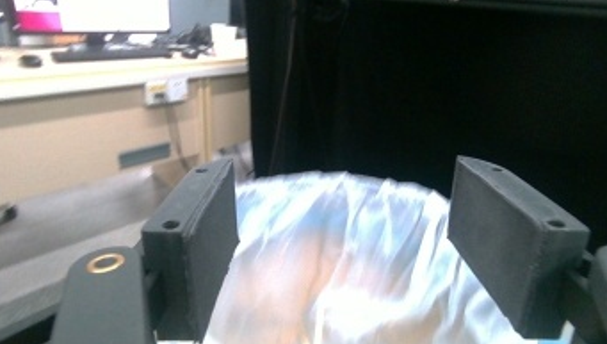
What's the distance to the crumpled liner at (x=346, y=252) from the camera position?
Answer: about 0.35 m
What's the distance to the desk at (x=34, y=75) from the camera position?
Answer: about 1.21 m
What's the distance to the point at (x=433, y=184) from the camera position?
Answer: about 1.30 m
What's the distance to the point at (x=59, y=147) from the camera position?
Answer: about 1.33 m
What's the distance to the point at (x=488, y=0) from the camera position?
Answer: about 1.00 m
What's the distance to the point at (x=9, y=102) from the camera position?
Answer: about 1.18 m
